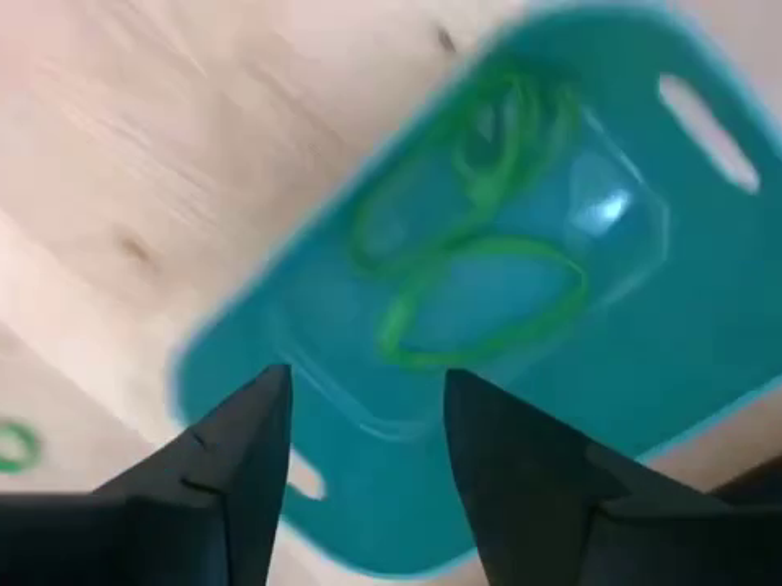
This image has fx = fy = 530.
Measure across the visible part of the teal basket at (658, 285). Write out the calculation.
Physical size ≈ 15.5 cm
Edge pixels: (306, 536), (753, 102)
Apparent size = √((753 − 306)² + (536 − 102)²) = 623 px
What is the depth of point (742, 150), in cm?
11.3
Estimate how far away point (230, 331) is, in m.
0.167
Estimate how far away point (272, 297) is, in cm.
19.2
